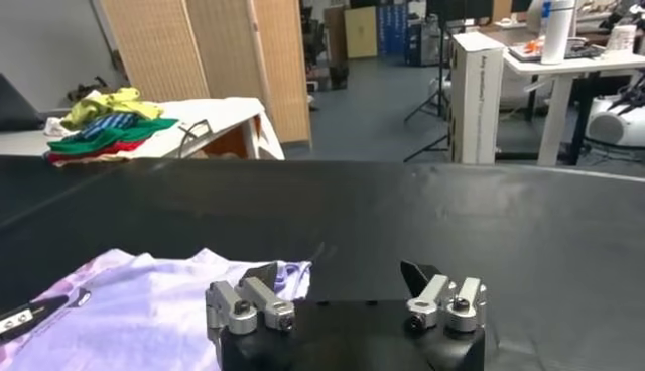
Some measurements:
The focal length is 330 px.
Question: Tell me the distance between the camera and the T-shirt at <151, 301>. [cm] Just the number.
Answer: 33.4

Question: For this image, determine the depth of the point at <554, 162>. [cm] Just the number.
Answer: 131.8

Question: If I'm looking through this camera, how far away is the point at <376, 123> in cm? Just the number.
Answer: 328.5

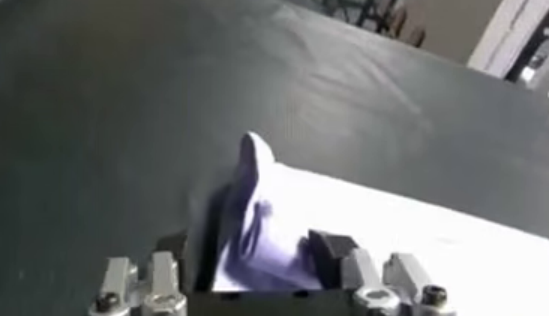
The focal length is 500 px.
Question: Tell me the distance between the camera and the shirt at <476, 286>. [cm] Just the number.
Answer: 27.8

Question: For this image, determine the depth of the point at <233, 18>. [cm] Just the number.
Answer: 47.5

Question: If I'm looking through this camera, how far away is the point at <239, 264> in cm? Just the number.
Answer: 24.9

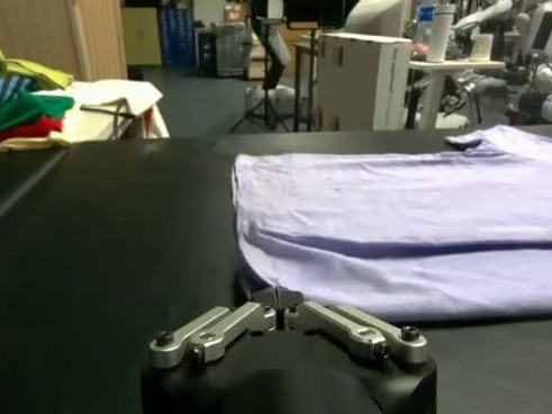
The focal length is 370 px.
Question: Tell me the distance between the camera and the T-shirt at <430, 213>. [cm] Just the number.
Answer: 36.7

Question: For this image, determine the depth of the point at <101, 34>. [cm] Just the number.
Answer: 197.8

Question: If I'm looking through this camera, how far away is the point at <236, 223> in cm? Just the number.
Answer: 34.5

